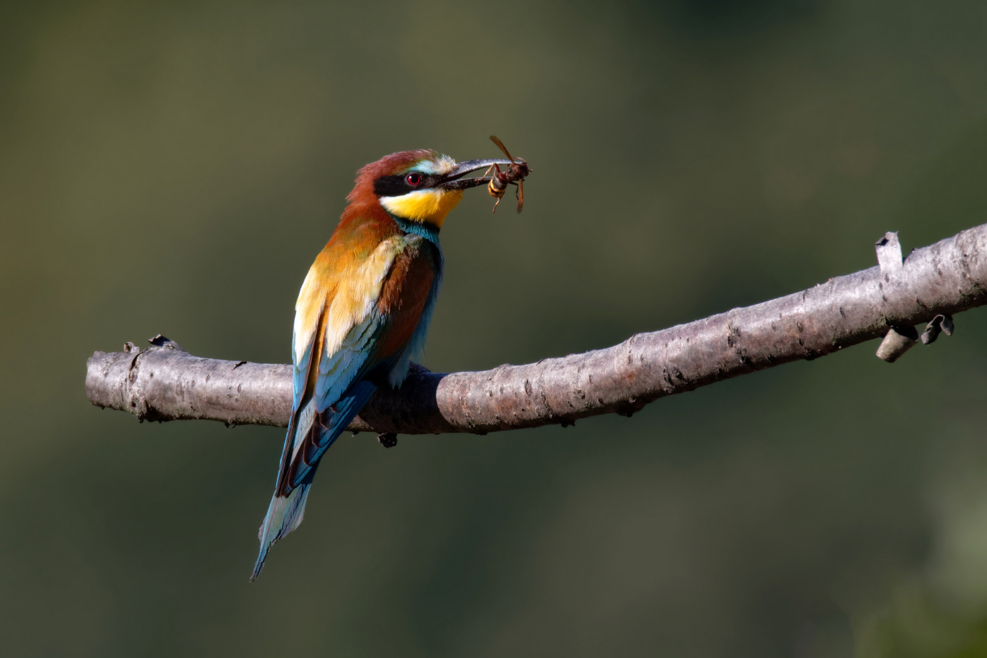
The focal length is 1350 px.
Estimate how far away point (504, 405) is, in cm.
56.5
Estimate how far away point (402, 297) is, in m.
0.676
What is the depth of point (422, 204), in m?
0.745
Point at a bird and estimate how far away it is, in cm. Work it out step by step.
Pixel: (363, 312)
Edges: (251, 578), (431, 152)
Size in the image = √((431 − 251)² + (578 − 152)²) = 462 px
Actual size ≈ 23.0 cm
Depth = focal length × actual size ÷ size in the image = 1350 × 23.0 ÷ 462 = 67.2 cm
